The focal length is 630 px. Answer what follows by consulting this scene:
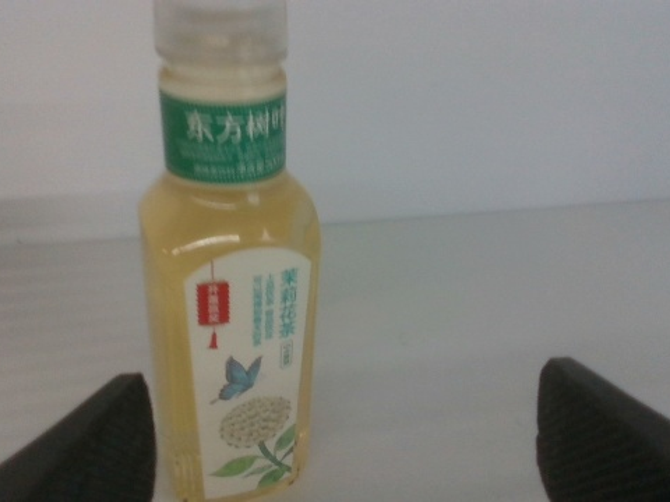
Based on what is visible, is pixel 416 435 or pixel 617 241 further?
pixel 617 241

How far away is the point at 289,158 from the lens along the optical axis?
0.452 metres

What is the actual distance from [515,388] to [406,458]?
0.086 metres

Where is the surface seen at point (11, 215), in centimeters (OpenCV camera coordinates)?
(-22.1, -2.4, 43.2)

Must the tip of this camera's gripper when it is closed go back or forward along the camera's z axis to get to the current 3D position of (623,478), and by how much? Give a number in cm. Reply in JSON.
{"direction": "back", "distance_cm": 3.0}

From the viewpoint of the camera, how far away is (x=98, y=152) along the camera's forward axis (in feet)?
1.380

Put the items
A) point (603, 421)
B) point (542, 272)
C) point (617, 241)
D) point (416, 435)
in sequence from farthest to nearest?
1. point (617, 241)
2. point (542, 272)
3. point (416, 435)
4. point (603, 421)

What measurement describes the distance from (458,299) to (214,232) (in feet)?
0.861

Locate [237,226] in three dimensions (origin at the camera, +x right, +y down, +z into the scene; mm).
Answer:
(-32, -8, 208)

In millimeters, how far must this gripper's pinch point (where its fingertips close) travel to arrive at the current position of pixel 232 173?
110

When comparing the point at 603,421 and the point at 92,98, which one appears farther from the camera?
the point at 92,98

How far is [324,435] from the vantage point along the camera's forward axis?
320 millimetres

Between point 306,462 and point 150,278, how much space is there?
135 millimetres

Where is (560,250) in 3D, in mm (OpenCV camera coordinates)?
(178, -1, 503)

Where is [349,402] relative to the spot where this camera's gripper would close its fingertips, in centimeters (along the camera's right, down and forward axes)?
(0.5, 5.1, 22.1)

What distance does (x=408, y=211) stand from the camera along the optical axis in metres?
0.502

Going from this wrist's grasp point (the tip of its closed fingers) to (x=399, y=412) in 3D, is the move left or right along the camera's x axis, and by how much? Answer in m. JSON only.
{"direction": "right", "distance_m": 0.032}

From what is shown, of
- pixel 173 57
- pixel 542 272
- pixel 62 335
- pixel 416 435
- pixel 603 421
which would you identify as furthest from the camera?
pixel 542 272

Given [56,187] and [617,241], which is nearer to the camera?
[56,187]

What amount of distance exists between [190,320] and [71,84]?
0.246m

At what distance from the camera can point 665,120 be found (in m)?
0.511

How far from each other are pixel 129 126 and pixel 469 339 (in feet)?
0.853

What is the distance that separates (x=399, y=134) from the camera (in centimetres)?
46.2

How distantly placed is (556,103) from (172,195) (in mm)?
360

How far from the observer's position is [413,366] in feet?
1.216

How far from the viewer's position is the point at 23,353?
1.178 feet

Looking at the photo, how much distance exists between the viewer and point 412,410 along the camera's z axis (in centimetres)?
33.8
